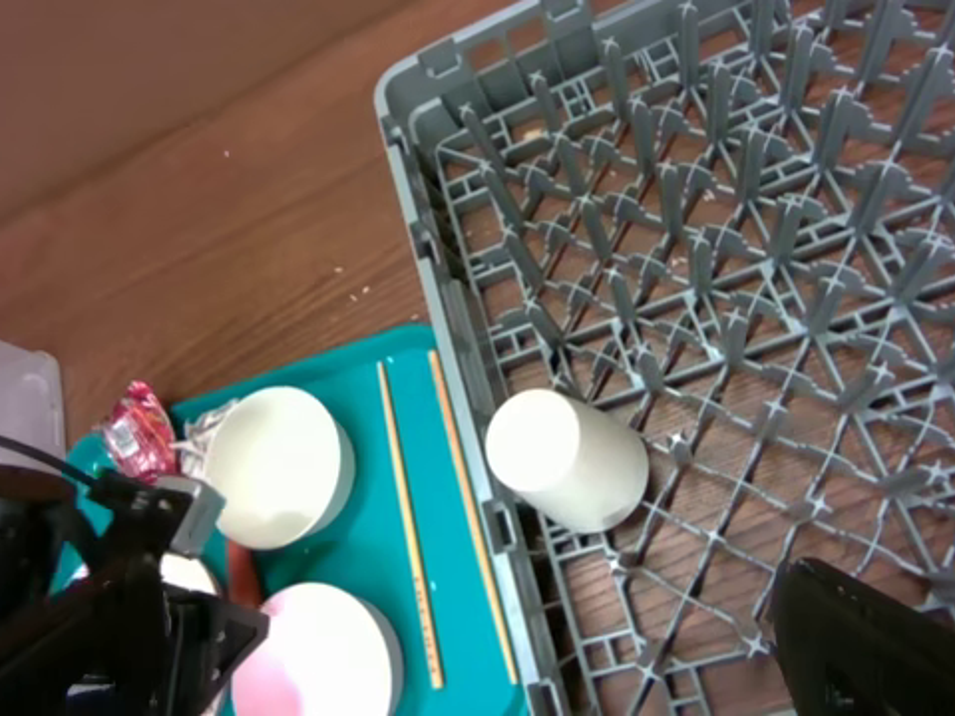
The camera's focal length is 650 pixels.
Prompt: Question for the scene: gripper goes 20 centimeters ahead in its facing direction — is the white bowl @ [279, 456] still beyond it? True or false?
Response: true

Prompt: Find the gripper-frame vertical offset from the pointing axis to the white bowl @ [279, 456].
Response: Go 19.7 centimeters down.

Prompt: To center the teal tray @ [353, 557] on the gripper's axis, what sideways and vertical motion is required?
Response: It's 9.0 centimeters left and 26.8 centimeters down.

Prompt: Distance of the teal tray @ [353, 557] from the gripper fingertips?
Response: Around 41.6 centimeters to the teal tray @ [353, 557].

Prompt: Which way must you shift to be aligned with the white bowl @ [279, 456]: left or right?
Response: It's left for the white bowl @ [279, 456].

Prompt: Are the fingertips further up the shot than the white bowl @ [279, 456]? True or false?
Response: False.

